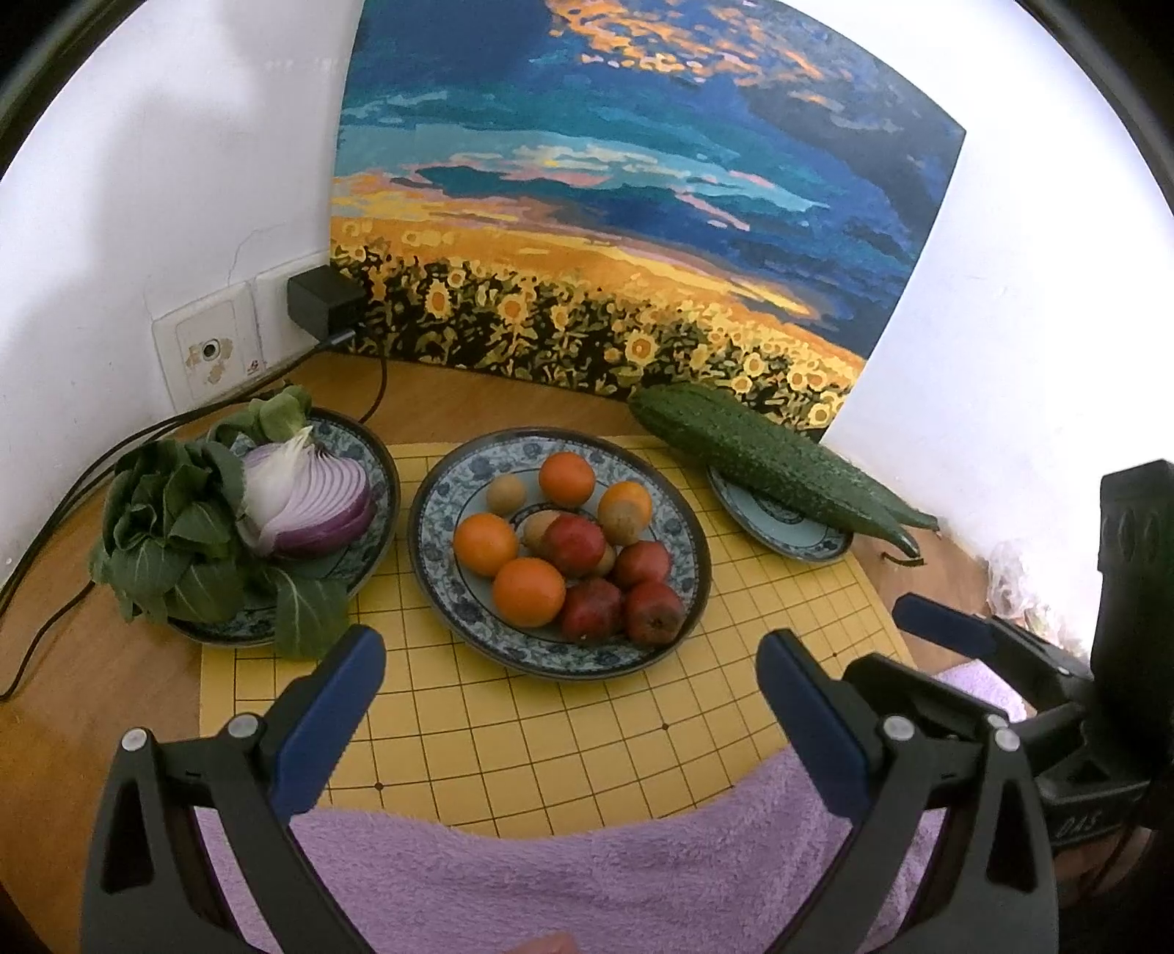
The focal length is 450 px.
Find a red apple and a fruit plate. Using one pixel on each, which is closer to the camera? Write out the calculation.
Red apple: at (642, 561), depth ≈ 23.6 cm
Fruit plate: at (450, 494), depth ≈ 26.6 cm
Depths: 23.6 < 26.6
Closer: red apple
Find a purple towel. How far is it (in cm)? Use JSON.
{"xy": [540, 886], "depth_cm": 13.4}
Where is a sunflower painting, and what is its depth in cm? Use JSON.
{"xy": [601, 197], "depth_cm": 27.3}
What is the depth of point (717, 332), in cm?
34.7
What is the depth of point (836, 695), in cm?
7.4
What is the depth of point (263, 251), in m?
0.250
